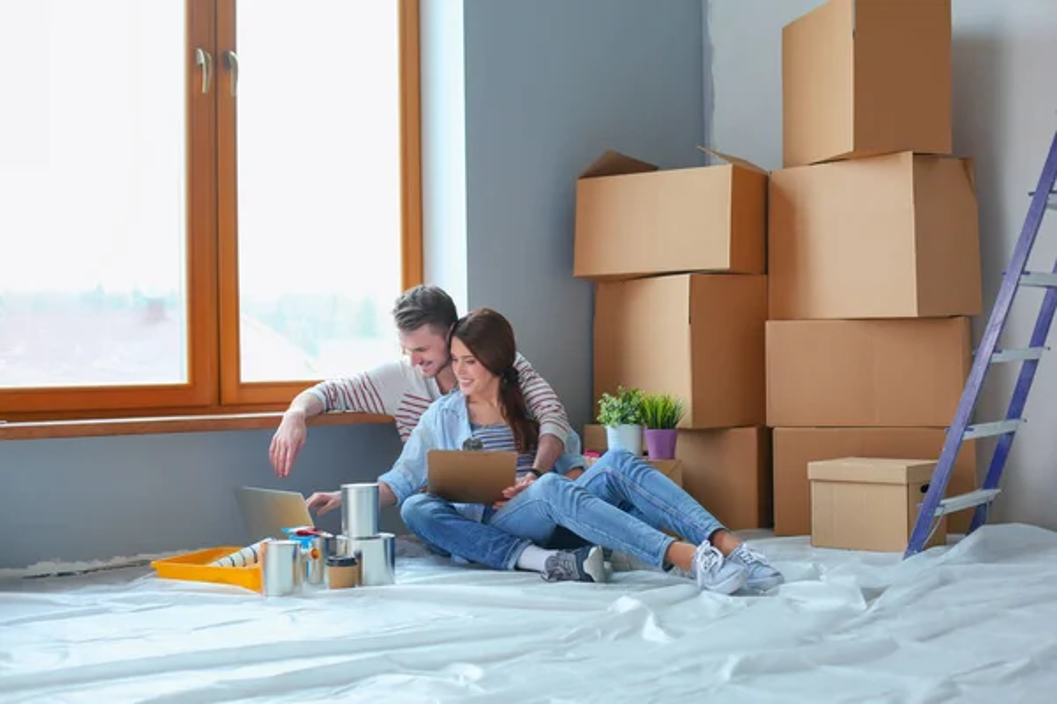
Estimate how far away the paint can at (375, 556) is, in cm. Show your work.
Endpoints: (378, 533), (378, 586)
True size ≈ 11.0 cm
Size in pixels = 586 − 533 = 53 px
Focal length ≈ 1200 px
Distance from the camera = focal length × true size / size in pixels = 1200 × 11.0 / 53 = 249.1 cm
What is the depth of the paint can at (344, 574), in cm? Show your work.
Endpoints: (325, 570), (359, 570)
True size ≈ 7.1 cm
Size in pixels = 359 − 325 = 34 px
Distance from the camera = focal length × true size / size in pixels = 1200 × 7.1 / 34 = 250.6 cm
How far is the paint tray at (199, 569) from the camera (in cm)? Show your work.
Endpoints: (151, 562), (261, 578)
True size ≈ 23.3 cm
Size in pixels = √((261 − 151)² + (578 − 562)²) = 111 px
Distance from the camera = focal length × true size / size in pixels = 1200 × 23.3 / 111 = 251.9 cm
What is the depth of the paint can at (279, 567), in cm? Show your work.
Endpoints: (281, 539), (281, 595)
True size ≈ 11.3 cm
Size in pixels = 595 − 539 = 56 px
Distance from the camera = focal length × true size / size in pixels = 1200 × 11.3 / 56 = 242.1 cm
